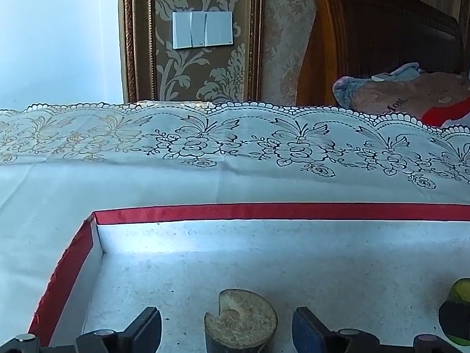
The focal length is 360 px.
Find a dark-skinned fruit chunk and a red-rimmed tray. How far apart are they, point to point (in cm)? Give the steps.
Dark-skinned fruit chunk: pixel (241, 344), depth ≈ 15.0 cm
Red-rimmed tray: pixel (279, 212), depth ≈ 24.2 cm
Difference across the image ≈ 6.8 cm
Depth difference = 24.2 − 15.0 = 9.2 cm
Total distance = √(difference across the image² + depth difference²) = √(6.8² + 9.2²) = 11.4 cm
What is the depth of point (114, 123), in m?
0.454
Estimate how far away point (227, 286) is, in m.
0.220
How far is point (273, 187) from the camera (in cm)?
32.5
